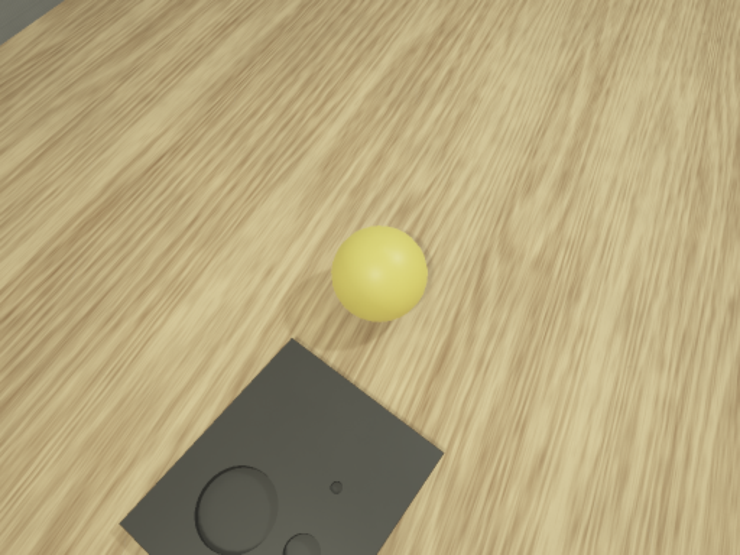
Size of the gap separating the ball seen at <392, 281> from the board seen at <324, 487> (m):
0.03
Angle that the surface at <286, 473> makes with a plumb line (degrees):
90
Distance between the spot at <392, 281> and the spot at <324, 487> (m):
0.11
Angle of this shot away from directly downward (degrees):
31
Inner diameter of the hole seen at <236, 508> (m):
0.04
